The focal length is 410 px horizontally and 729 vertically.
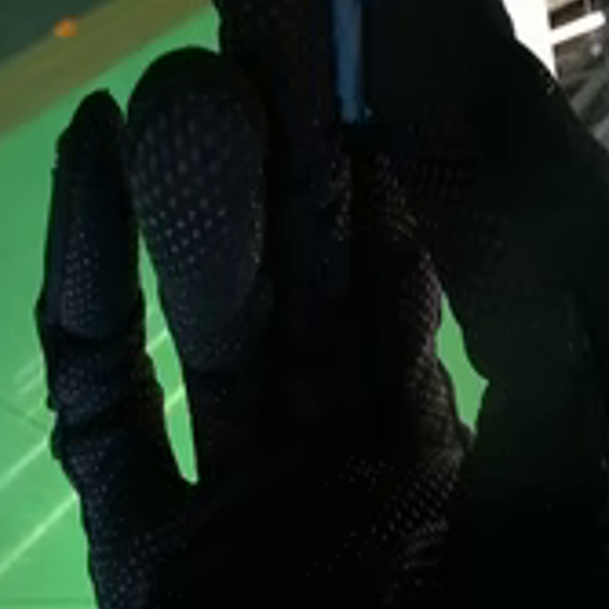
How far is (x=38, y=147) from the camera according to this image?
663mm

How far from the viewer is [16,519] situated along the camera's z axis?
0.671 meters

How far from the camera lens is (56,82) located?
26.65 inches

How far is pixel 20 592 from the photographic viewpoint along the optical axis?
678mm

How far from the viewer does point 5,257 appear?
65.0 centimetres

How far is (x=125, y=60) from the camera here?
0.727 meters

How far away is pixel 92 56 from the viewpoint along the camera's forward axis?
2.298 ft

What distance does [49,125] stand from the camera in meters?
0.673

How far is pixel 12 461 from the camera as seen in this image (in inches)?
26.21
